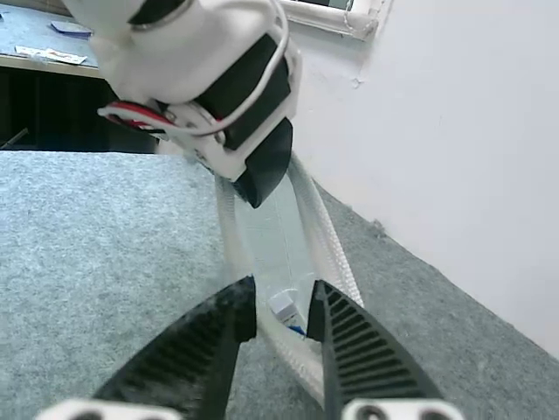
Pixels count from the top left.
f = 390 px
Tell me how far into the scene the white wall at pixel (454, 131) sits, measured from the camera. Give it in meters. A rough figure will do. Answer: 0.47 meters.
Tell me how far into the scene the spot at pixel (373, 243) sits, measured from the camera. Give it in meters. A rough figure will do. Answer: 0.46 meters.
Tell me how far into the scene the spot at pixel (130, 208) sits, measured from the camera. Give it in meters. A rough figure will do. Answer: 0.39 meters.
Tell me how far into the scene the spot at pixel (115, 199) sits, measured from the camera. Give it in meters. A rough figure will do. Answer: 0.40 meters.
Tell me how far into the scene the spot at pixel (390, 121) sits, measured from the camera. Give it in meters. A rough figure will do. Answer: 0.54 meters.
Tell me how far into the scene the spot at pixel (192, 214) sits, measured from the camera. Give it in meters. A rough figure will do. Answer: 0.41 meters.
